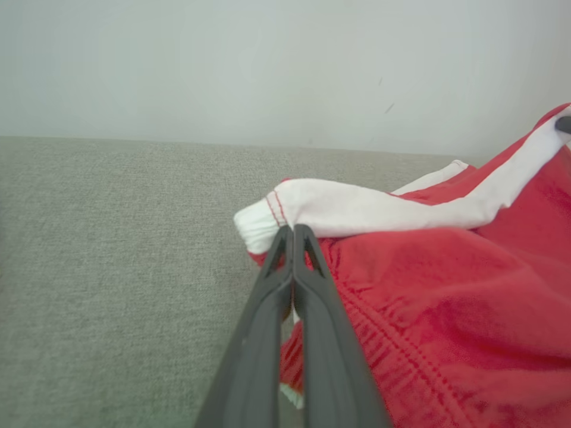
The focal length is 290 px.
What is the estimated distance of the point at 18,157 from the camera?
0.21 meters

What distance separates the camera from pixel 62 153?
221mm

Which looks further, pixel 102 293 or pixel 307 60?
pixel 307 60

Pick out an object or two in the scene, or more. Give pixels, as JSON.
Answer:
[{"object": "cloth", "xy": [443, 285]}]

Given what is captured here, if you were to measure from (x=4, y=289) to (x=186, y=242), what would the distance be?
7.8 centimetres

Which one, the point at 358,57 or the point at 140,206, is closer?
the point at 140,206

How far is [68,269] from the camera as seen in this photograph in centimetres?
13.4

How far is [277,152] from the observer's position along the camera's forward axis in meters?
0.27

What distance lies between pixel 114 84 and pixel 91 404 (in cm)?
36.4

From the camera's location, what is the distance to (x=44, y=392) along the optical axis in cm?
9.7

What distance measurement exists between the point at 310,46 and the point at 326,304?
380 mm

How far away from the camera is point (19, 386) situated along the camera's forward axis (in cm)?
9.7

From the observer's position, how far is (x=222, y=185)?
0.21m

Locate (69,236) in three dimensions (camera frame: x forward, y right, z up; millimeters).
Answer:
(150, -112, -12)

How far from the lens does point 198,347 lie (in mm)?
117

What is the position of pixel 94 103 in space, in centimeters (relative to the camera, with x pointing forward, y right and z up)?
(35.5, -23.8, 13.8)

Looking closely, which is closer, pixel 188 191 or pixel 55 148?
pixel 188 191

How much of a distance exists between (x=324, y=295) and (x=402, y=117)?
1.528 feet
